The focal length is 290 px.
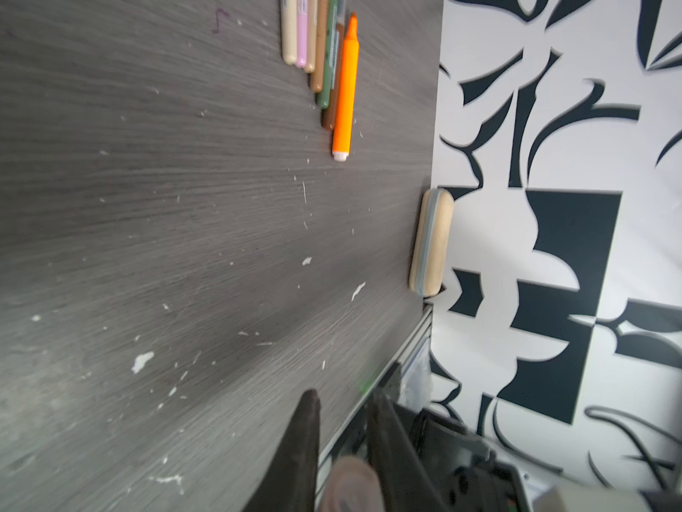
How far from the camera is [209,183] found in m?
0.169

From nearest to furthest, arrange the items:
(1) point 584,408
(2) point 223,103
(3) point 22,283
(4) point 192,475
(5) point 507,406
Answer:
(3) point 22,283 → (2) point 223,103 → (4) point 192,475 → (1) point 584,408 → (5) point 507,406

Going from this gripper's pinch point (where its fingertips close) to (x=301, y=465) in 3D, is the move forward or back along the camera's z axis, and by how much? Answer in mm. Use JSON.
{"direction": "back", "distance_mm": 31}

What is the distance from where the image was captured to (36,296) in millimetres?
115

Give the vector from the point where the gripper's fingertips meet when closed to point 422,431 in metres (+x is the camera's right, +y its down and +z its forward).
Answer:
(0.106, 0.164, 0.282)

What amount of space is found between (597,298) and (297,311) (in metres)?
0.550

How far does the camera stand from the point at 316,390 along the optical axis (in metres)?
0.304

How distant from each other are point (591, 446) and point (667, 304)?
0.292 m

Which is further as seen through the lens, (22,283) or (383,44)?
(383,44)

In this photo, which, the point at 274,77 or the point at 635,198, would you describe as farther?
the point at 635,198

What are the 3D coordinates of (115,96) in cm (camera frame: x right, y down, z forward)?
(-10.1, -6.7, 12.5)

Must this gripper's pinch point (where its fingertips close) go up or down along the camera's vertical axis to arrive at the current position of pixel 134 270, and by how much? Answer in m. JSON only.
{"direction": "up", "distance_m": 0.041}

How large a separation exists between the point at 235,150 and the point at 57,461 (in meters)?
0.166

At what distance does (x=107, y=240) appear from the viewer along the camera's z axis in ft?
0.433

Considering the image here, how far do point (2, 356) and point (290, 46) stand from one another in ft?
0.708

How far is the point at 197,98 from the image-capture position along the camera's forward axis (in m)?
0.156

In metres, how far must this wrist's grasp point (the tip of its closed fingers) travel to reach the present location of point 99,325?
0.120

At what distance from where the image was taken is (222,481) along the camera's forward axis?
21.2 cm

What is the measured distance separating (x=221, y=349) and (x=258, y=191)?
104 millimetres

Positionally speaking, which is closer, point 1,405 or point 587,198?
point 1,405

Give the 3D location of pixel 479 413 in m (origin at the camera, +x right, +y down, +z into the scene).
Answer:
(0.318, 0.338, 0.672)

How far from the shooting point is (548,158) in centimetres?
49.8

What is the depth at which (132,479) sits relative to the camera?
159 millimetres

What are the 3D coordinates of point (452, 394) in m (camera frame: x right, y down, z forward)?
(0.268, 0.309, 0.697)

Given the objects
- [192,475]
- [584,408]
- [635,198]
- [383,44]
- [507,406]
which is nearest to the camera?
[192,475]

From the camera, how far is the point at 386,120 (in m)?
0.356

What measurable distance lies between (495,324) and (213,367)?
0.588 meters
